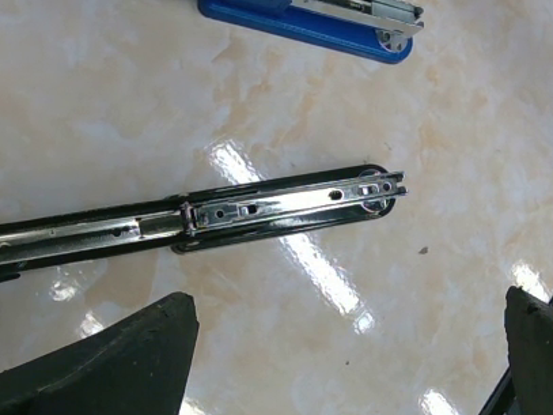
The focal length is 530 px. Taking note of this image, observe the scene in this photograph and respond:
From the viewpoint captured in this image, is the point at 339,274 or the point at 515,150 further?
the point at 515,150

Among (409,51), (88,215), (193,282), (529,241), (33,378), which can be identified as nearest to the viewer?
(33,378)

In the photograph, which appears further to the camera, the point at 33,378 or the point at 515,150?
the point at 515,150

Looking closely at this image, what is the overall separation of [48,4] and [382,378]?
0.288 m

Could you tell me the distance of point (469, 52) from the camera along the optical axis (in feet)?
1.353

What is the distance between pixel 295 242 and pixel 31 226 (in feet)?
0.465

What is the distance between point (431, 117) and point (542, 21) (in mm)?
174

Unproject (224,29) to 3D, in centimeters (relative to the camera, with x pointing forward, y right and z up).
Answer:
(32.9, -3.0, 10.6)

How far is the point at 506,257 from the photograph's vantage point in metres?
0.400

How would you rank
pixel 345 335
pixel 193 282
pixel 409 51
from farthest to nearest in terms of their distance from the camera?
1. pixel 409 51
2. pixel 345 335
3. pixel 193 282

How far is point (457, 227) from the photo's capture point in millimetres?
382

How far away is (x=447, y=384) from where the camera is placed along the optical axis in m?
0.360

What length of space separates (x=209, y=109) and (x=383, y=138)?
12.3cm

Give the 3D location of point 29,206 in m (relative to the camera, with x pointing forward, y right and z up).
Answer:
(0.272, -0.118, 0.000)

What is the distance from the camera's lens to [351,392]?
0.328 meters

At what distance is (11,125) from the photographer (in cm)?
27.6

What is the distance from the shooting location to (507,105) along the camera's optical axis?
0.423 meters

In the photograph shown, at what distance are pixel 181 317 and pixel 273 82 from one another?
0.738 feet

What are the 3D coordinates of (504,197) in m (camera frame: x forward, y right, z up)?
(0.407, 0.183, 0.008)

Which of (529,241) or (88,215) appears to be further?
(529,241)

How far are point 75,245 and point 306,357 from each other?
14.5 centimetres

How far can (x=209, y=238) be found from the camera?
11.50 inches

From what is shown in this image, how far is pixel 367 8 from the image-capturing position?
339mm
